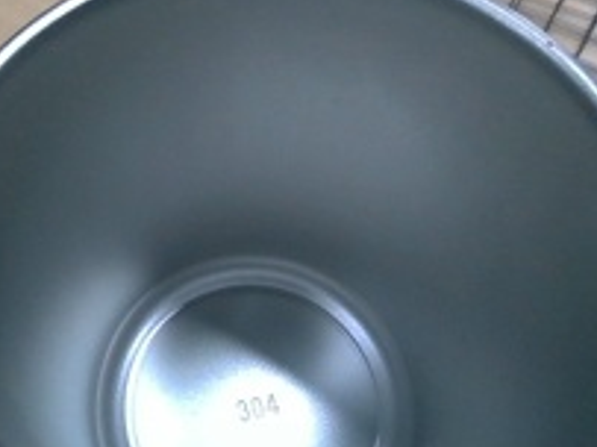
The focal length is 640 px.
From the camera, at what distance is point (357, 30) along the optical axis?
0.09 meters

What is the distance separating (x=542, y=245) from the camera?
86 mm

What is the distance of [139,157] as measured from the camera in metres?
0.09

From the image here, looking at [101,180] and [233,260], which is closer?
[101,180]

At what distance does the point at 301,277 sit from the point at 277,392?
21 mm

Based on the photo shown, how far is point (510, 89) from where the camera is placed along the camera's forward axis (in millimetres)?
84

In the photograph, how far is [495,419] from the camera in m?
0.09

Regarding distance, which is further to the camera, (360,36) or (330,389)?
(330,389)

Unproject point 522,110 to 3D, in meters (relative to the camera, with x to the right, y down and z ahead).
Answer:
(0.028, -0.014, 0.084)

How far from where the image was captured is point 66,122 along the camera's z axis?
0.08m

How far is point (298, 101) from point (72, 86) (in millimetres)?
33

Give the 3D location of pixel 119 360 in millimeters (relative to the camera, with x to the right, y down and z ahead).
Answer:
(-30, 23, 104)

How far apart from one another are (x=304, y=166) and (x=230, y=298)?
0.03 metres

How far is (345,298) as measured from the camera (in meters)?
0.12

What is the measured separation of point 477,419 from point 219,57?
2.40 inches

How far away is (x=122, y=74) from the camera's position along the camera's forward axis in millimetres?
84

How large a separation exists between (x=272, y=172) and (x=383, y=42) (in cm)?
2.6

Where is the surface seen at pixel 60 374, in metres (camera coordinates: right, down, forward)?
(-0.034, 0.022, 0.088)

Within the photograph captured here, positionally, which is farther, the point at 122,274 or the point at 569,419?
the point at 122,274

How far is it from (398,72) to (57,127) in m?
0.05

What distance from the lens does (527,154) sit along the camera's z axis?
85 millimetres
